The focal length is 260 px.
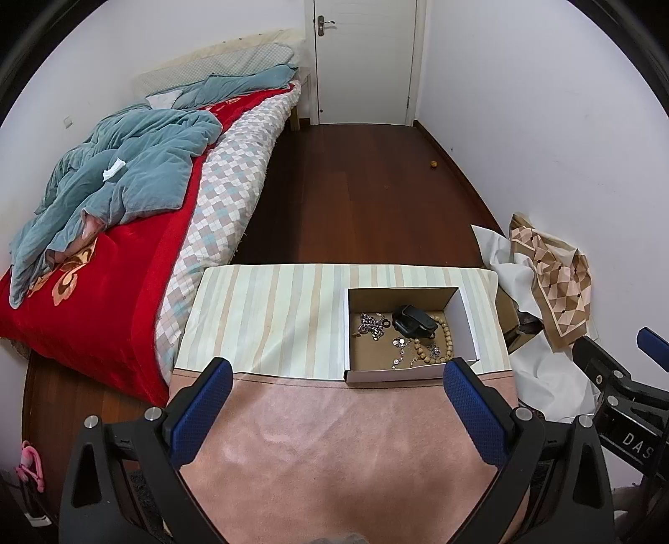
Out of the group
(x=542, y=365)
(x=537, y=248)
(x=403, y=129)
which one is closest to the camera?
(x=542, y=365)

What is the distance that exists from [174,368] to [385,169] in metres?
1.544

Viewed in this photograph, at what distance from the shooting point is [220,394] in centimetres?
9.4

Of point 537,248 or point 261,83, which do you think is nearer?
point 537,248

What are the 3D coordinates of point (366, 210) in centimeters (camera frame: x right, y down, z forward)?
(15.3, -37.0, 124.6)

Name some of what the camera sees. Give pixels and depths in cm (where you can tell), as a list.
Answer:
- striped cloth [268, 310]: 42.4 cm
- pink cloth [335, 440]: 30.6 cm
- wooden bead bracelet [445, 341]
- black case [412, 321]: 36.0 cm
- open white cardboard box [468, 322]: 32.8 cm

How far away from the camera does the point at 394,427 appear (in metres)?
0.314

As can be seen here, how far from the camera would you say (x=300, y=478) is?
27.1 cm

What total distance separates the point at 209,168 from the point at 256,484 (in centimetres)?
76.4

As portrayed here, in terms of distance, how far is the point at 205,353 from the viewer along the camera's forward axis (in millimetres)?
375

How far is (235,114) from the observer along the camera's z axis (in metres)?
0.924

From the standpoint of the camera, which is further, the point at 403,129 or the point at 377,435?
the point at 403,129

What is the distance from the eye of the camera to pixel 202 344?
38.3cm

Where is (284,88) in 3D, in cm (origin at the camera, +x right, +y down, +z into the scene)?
(-33.2, -124.4, 125.6)

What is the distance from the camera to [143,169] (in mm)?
504

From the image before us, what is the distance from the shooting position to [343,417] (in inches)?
12.78

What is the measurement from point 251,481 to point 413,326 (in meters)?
0.341

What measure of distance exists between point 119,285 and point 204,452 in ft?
1.171
